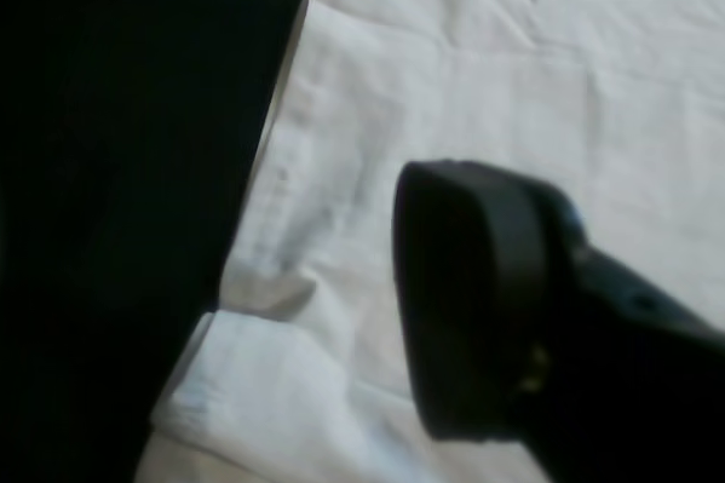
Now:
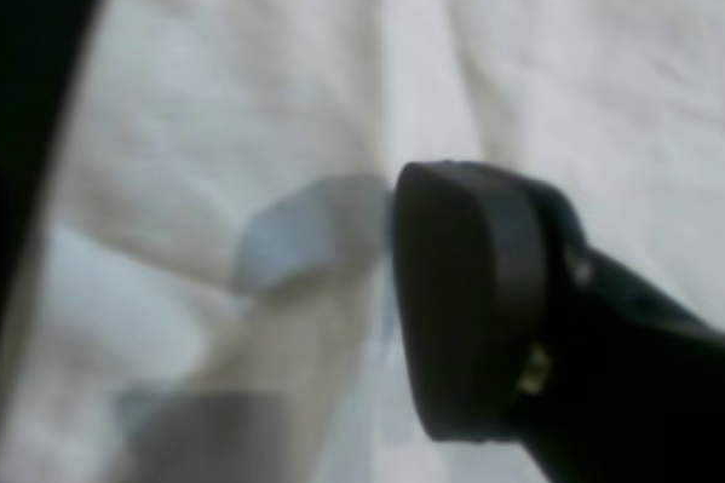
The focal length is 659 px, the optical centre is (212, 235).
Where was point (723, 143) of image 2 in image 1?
out of view
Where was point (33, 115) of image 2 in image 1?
out of view
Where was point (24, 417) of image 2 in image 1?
[300, 85]
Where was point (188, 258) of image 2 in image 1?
[376, 17]
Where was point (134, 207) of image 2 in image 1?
out of view
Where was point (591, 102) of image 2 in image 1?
out of view
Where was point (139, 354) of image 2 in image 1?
[354, 58]
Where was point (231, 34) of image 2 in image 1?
out of view
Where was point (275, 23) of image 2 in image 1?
out of view
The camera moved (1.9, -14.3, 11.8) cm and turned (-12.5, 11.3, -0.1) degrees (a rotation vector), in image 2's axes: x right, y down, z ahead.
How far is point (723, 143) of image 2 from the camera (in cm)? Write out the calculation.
In image 1: out of view, so can't triangulate
Depth ≈ 13.1 cm
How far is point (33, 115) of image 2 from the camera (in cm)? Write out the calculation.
In image 1: out of view, so can't triangulate
Depth ≈ 11.9 cm
